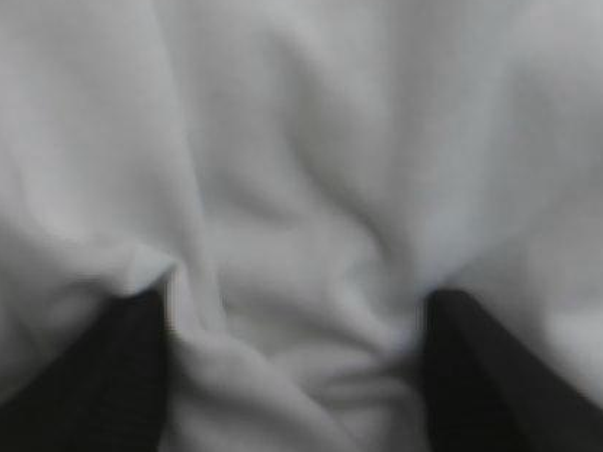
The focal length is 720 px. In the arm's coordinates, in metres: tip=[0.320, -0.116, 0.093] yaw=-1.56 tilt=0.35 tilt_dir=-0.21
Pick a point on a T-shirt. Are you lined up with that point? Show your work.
T-shirt: pixel (313, 61)
Where the gripper would land: (301, 343)
Error right in the image ≈ 0.003 m
Error up in the image ≈ 0.047 m
Image right, in the arm's axes = (cos(yaw), sin(yaw)) = (cos(-1.56), sin(-1.56)) = (0.011, -1.000)
Image up, in the arm's axes = (-sin(yaw), cos(yaw)) = (1.000, 0.011)
Move = error right × image right + error up × image up = 0.003 × (0.011, -1.000) + 0.047 × (1.000, 0.011) = (0.047, -0.002) m
Goal = tip + move = (0.320, -0.116) + (0.047, -0.002) = (0.367, -0.118) m
Distance to move = √(0.047² + (-0.002)²) = 0.047 m
Lined up (within 0.02 m)? 0.047 ≥ 0.02, so no
